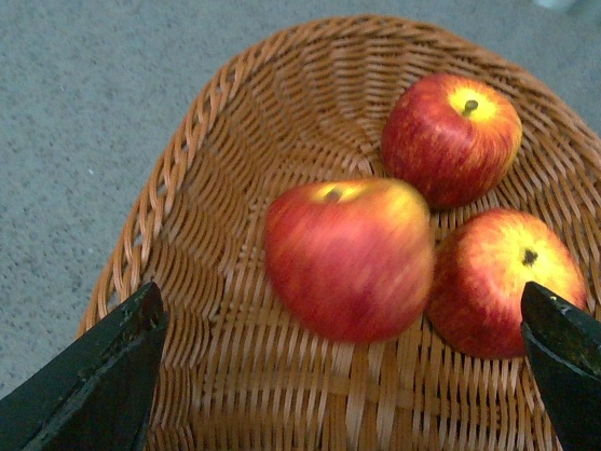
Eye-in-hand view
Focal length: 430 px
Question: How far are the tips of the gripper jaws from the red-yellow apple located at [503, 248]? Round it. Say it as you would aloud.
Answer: Five inches.

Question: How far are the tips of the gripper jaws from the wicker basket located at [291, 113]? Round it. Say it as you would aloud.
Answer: Seven inches.

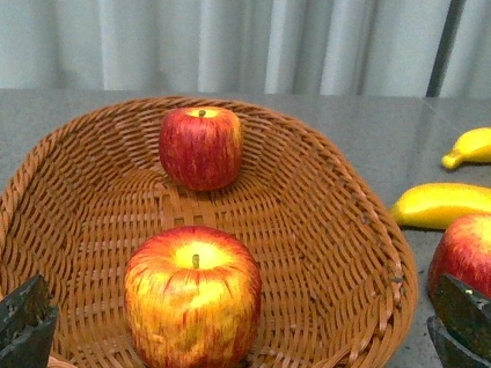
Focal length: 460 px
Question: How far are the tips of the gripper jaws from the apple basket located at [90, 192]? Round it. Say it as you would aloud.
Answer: Twelve inches.

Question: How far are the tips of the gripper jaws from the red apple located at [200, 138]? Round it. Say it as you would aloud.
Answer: Ten inches.

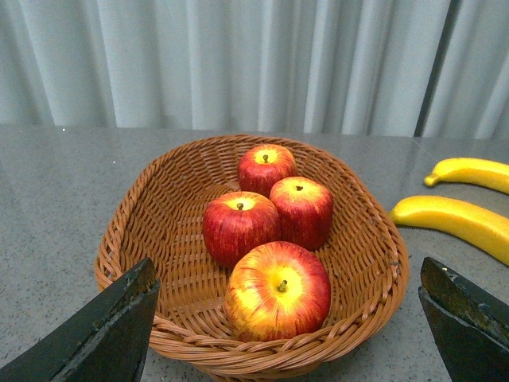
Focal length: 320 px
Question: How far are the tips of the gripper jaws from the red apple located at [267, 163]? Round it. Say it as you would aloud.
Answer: Ten inches.

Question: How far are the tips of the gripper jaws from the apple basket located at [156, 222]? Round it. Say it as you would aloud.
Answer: Ten inches.

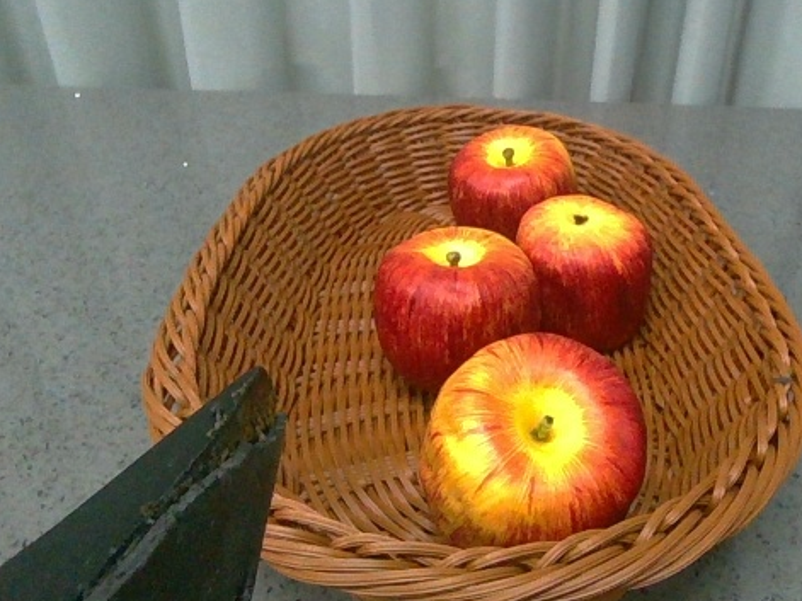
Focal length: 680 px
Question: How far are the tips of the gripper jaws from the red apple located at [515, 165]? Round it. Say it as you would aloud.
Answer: Ten inches.

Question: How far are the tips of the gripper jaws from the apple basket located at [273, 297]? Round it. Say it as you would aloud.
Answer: Ten inches.

